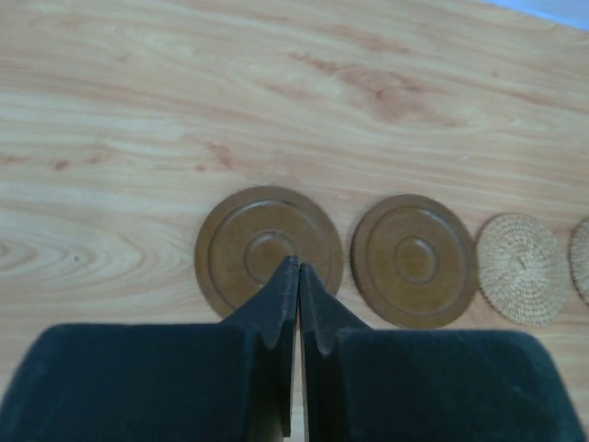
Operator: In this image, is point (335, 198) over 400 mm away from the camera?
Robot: Nope
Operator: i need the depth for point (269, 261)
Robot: 26.4 cm
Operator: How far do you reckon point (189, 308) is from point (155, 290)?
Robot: 2.6 cm
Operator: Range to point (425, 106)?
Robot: 34.4 cm
